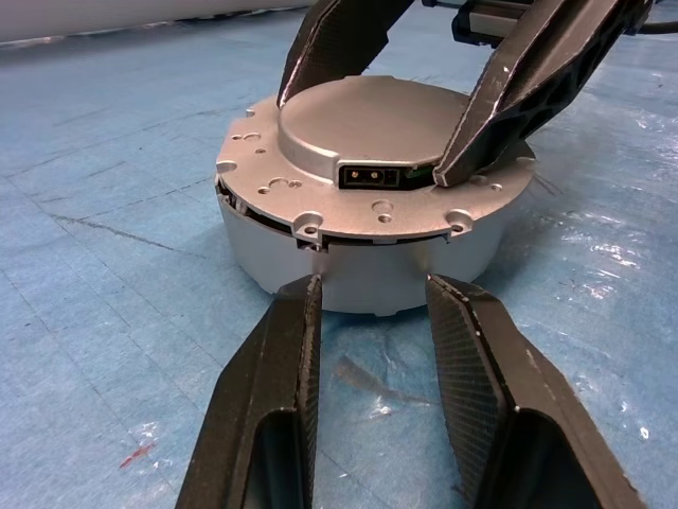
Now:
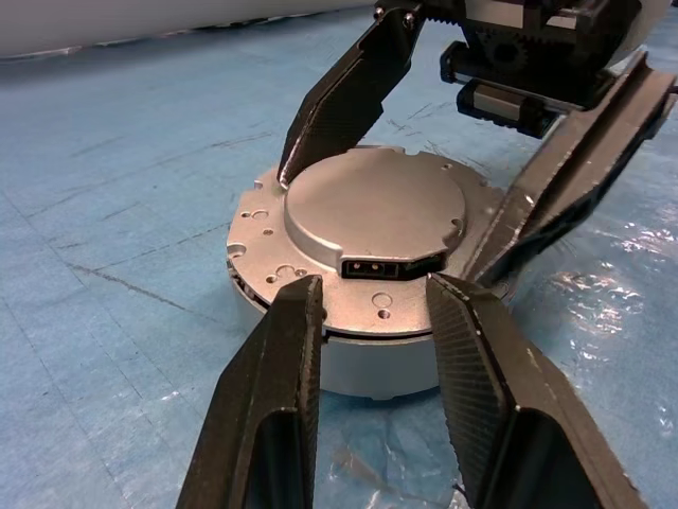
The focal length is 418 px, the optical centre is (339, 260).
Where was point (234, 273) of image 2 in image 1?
[224, 187]
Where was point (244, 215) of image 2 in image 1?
[235, 138]
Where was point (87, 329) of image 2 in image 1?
[71, 268]
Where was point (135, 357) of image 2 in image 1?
[122, 291]
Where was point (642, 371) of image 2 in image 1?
[640, 288]
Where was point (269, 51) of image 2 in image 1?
[254, 37]
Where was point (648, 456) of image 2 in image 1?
[651, 358]
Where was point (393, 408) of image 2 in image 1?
[392, 324]
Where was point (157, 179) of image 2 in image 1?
[143, 143]
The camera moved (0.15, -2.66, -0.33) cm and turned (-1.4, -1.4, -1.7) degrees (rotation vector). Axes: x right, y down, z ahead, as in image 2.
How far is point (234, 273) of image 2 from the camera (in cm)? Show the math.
In image 1: (224, 187)
Lens distortion: small
With the camera's turn undone = (224, 187) rotated by (1.4, 1.4, 1.7) degrees = (237, 174)
Disparity in y = 174 - 273 = -99 px
Pixels from centre = 174 - 260 = -86 px
Depth = (focal length × move down - pixels from centre × move ahead) / disparity = (418 × (-2.66) - (-86) × (-0.33)) / (-99) = (-1111.88 - 28.38) / (-99) = -1140.26 / (-99) = 11.5 cm
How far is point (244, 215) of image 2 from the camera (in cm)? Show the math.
In image 1: (235, 138)
Lens distortion: small
With the camera's turn undone = (235, 138) rotated by (1.4, 1.4, 1.7) degrees = (249, 125)
Disparity in y = 125 - 215 = -90 px
Pixels from centre = 125 - 260 = -135 px
Depth = (focal length × move down - pixels from centre × move ahead) / disparity = (418 × (-2.66) - (-135) × (-0.33)) / (-90) = (-1111.88 - 44.55) / (-90) = -1156.43 / (-90) = 12.8 cm
